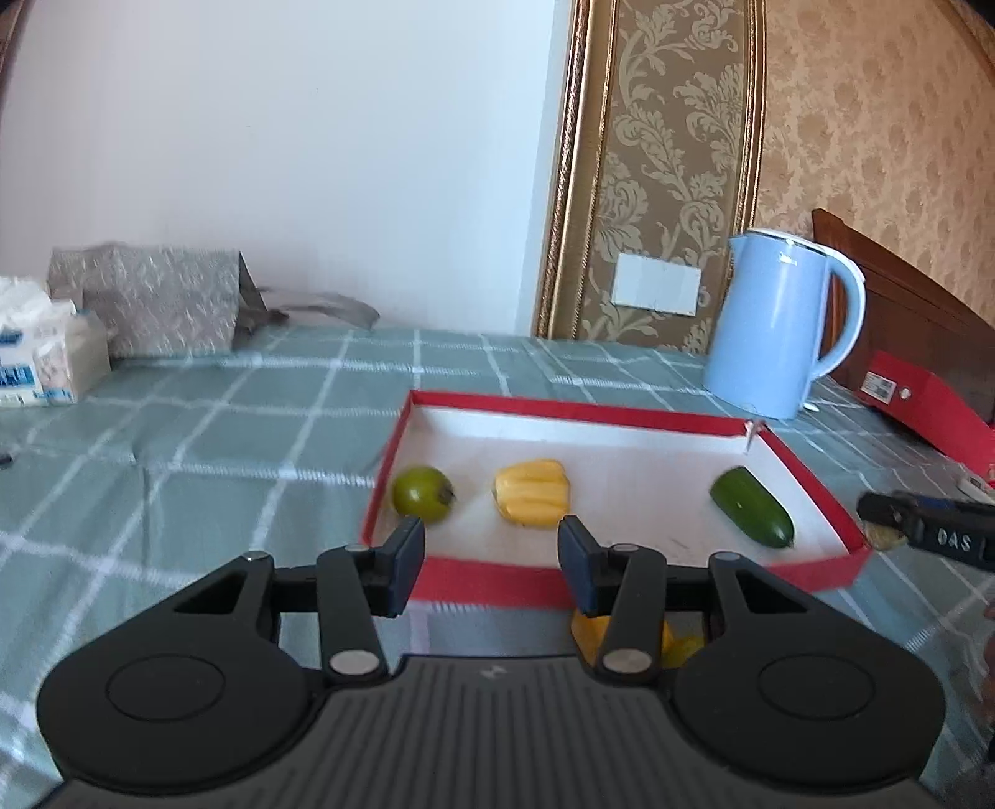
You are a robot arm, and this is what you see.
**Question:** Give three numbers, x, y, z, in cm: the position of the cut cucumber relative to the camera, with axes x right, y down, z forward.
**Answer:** (17.1, 5.5, 28.8)

